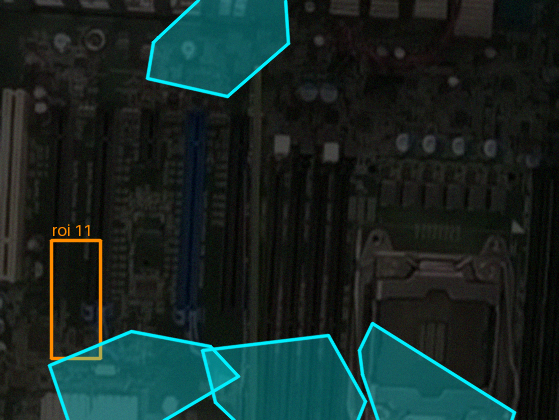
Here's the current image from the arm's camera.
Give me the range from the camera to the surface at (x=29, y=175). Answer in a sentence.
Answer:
The distance from the camera to the surface at (x=29, y=175) is 34.3 centimeters.
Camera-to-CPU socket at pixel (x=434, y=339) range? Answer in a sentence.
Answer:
Along the camera's viewing axis, the CPU socket at pixel (x=434, y=339) is 36.1 centimeters out.
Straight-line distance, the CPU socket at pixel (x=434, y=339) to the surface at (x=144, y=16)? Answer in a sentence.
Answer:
Measured in 3D, the distance from the CPU socket at pixel (x=434, y=339) to the surface at (x=144, y=16) is 20.1 centimeters.
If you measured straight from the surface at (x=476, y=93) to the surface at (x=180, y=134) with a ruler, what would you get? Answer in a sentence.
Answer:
The distance of the surface at (x=476, y=93) from the surface at (x=180, y=134) is about 14.0 centimeters.
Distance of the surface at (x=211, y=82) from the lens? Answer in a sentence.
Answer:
Looking through the camera, the surface at (x=211, y=82) is about 35.4 centimeters away.
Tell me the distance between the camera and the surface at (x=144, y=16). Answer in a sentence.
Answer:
From the viewpoint of this photo, the surface at (x=144, y=16) is 34.8 centimeters away.
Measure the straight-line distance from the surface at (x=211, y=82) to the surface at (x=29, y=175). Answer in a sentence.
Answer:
The distance separating the surface at (x=211, y=82) and the surface at (x=29, y=175) is roughly 9.4 centimeters.
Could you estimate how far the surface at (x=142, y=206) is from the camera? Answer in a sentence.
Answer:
The surface at (x=142, y=206) appears at a camera distance of 34.9 centimeters.
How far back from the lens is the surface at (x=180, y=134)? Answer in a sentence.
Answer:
Along the camera's viewing axis, the surface at (x=180, y=134) is 35.1 centimeters out.
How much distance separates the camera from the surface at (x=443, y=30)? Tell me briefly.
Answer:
The surface at (x=443, y=30) sits 35.0 centimeters from the camera.
